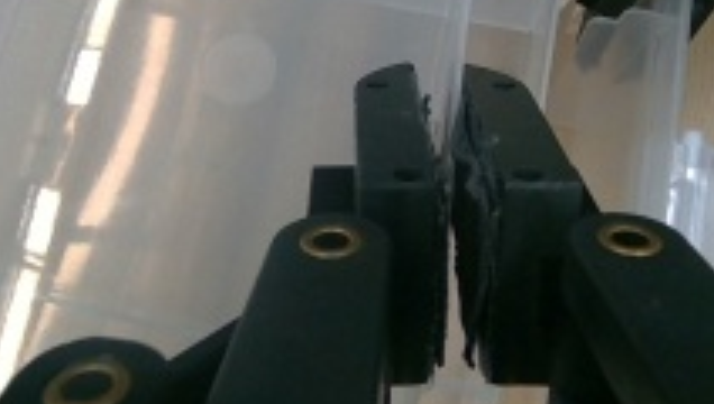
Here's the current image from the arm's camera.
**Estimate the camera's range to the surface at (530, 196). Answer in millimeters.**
79

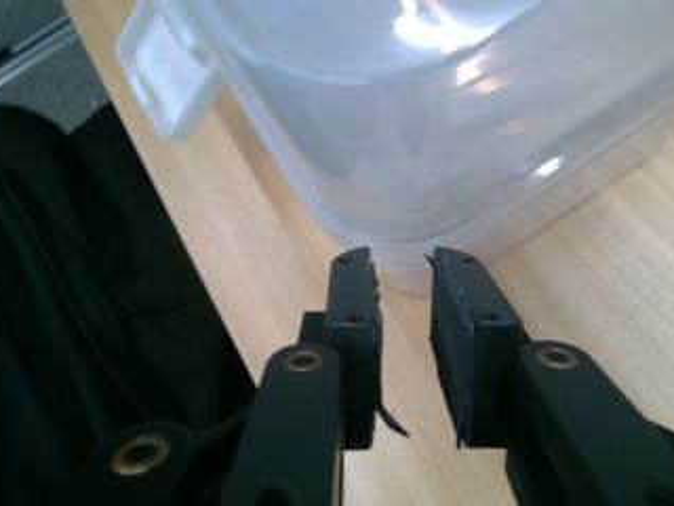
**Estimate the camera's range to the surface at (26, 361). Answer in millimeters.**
261

